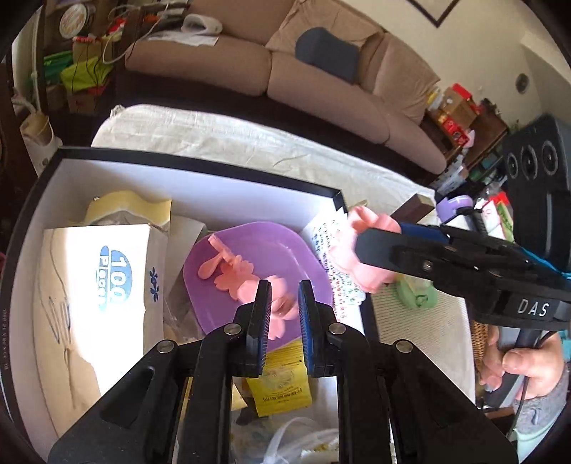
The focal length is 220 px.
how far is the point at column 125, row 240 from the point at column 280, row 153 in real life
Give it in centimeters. 32.7
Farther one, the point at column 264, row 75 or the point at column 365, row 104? point at column 365, row 104
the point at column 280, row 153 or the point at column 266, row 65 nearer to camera point at column 280, row 153
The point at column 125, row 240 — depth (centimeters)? 10.1
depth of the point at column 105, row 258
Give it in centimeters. 9.6
